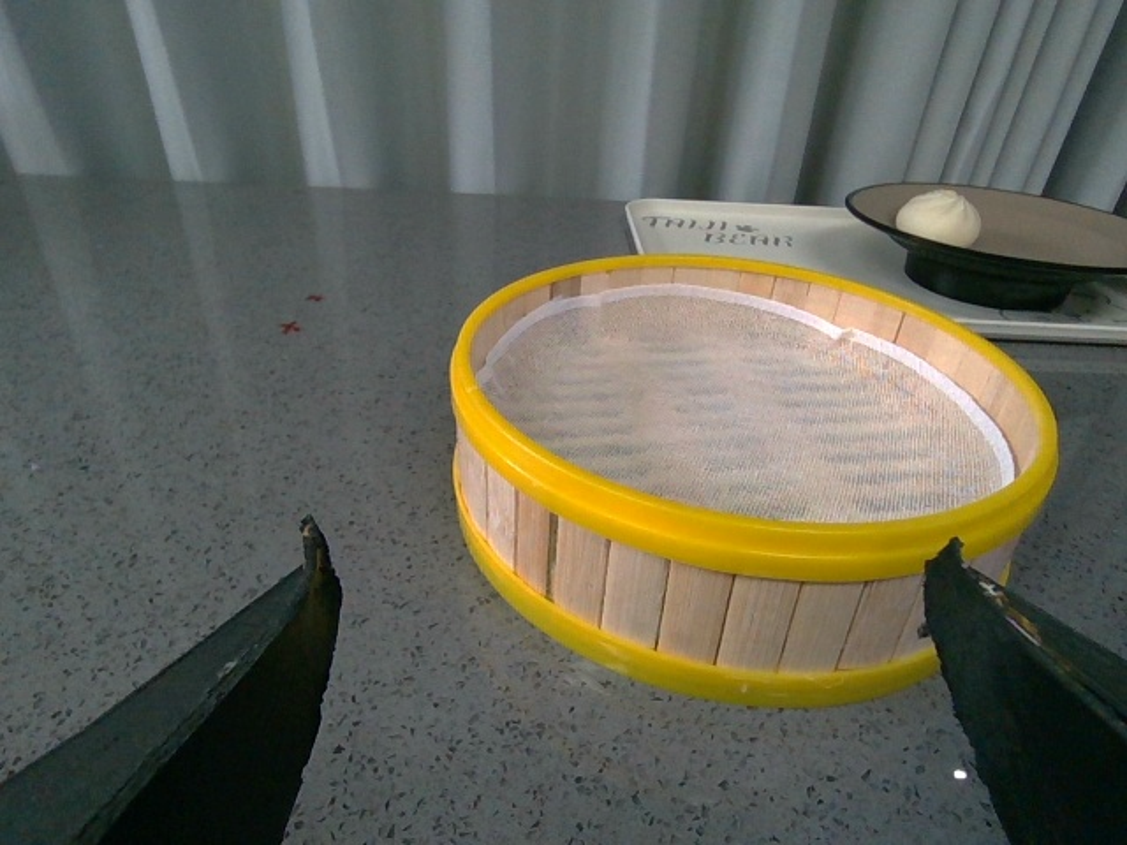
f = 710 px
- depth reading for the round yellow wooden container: 194 mm.
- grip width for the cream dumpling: 54 mm.
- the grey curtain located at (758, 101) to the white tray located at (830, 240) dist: 152 mm.
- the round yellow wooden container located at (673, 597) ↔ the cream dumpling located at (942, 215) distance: 440 mm.
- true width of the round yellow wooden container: 169 mm.
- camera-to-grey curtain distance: 664 mm.
